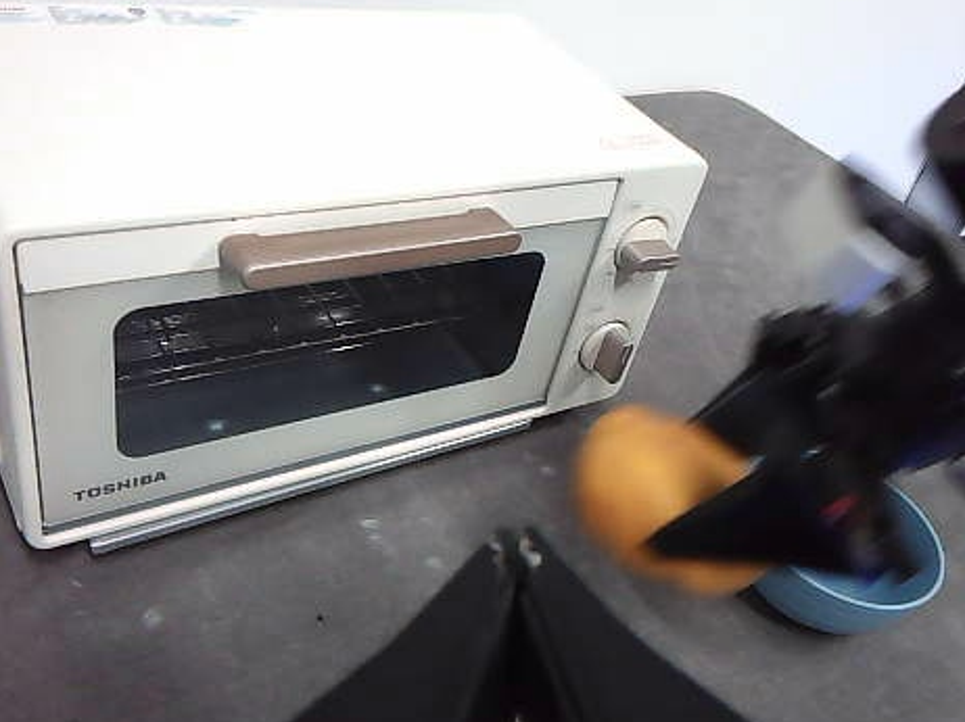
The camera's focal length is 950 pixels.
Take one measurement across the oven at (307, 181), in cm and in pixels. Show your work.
Physical size ≈ 27.8 cm
Edges: (304, 10), (315, 486)
Size in the image = √((315 − 304)² + (486 − 10)²) = 476 px
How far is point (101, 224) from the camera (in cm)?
35.7
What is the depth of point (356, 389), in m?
0.51
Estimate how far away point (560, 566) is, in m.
0.11
